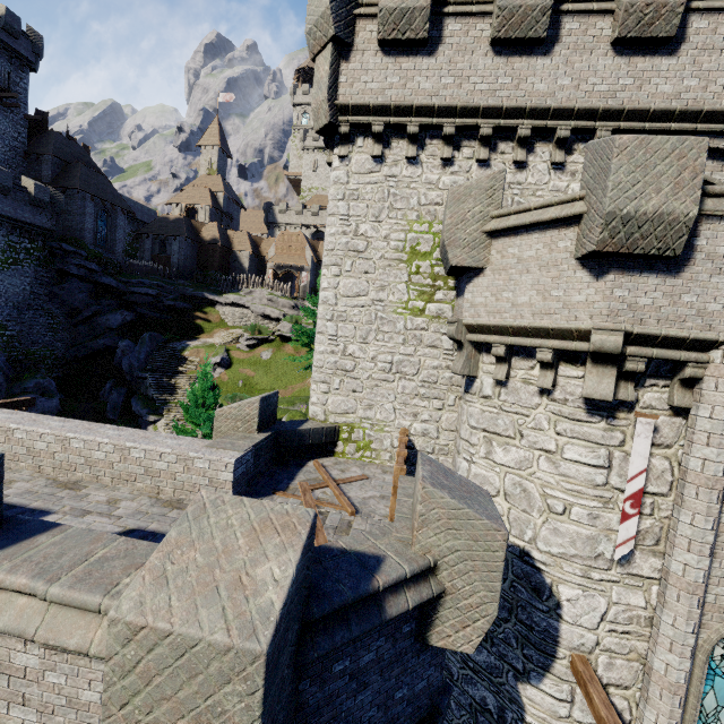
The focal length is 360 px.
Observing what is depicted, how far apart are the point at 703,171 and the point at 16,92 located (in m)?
52.1

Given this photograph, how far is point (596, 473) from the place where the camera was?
23.5 feet

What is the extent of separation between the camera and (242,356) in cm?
3600

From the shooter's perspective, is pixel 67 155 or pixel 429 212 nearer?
pixel 429 212

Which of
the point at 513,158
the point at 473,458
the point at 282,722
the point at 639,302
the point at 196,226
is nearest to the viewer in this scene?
the point at 282,722

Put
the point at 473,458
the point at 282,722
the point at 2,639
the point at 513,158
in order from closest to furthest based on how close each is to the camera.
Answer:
1. the point at 282,722
2. the point at 2,639
3. the point at 473,458
4. the point at 513,158

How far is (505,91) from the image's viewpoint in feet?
31.9

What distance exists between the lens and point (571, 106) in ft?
31.0

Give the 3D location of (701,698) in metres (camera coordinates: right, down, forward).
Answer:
(6.84, 6.77, 7.28)

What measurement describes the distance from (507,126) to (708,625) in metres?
12.2

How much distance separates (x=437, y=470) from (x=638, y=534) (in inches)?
188

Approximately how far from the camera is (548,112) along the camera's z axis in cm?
962

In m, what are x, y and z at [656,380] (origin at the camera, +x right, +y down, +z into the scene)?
(5.61, 0.36, 6.89)

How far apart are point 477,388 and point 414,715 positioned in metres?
6.29

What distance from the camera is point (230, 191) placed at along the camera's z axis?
57219mm

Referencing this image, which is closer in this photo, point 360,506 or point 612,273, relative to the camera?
point 612,273

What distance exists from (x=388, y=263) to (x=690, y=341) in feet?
23.5

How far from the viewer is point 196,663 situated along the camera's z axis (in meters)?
2.77

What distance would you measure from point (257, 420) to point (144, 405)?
25.5 meters

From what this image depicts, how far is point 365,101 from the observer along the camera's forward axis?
10195 mm

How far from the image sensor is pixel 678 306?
632 cm

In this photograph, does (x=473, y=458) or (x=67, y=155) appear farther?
(x=67, y=155)

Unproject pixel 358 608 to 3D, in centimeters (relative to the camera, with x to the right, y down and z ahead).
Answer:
(-5, 284, 417)
